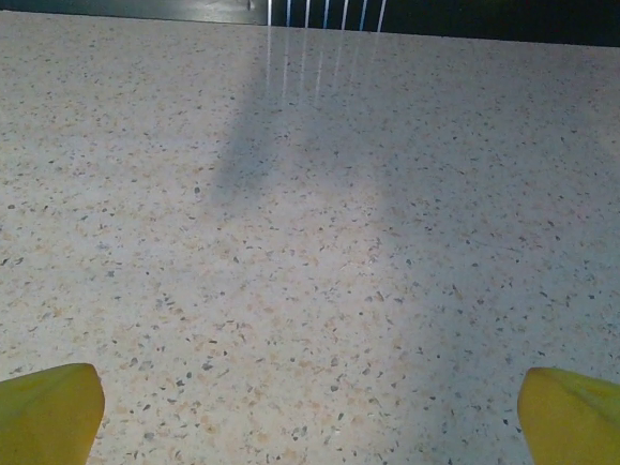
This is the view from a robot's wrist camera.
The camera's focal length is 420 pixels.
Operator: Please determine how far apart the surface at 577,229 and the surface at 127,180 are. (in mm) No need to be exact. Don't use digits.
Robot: Two hundred seventy millimetres.
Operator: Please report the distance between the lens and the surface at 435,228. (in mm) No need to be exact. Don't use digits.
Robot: Two hundred thirty-nine millimetres.
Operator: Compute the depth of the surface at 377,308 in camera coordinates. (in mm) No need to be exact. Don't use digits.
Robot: One hundred ninety-nine millimetres.
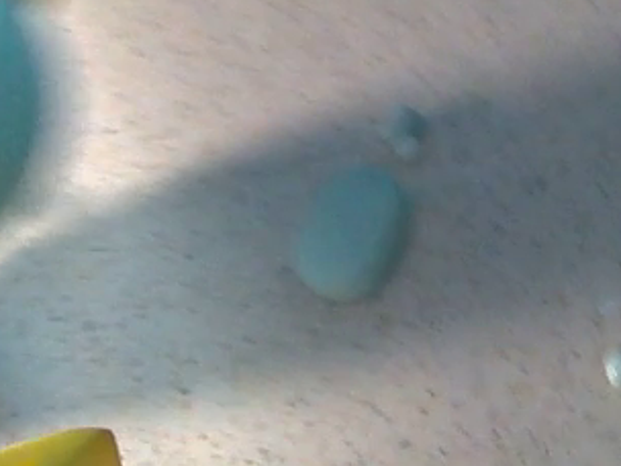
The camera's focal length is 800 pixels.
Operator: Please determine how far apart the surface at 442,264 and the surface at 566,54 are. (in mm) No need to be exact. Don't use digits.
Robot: One hundred twenty-four millimetres.
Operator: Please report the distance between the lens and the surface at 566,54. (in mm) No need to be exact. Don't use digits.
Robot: Three hundred seventy-two millimetres.
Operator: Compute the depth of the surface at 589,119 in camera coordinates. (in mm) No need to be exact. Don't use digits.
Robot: Three hundred fifty millimetres.
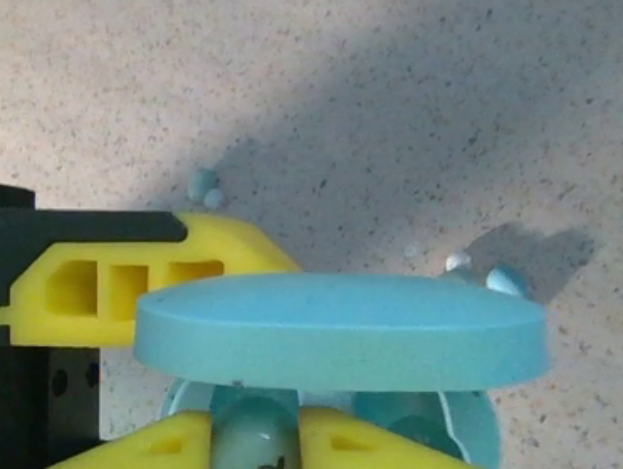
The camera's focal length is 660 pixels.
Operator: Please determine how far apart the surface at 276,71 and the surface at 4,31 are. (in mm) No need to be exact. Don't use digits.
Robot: Two hundred forty-one millimetres.
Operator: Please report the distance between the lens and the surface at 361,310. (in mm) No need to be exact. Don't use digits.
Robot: Eighty-seven millimetres.
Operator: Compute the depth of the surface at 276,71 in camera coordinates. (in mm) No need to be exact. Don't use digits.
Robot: Four hundred sixteen millimetres.
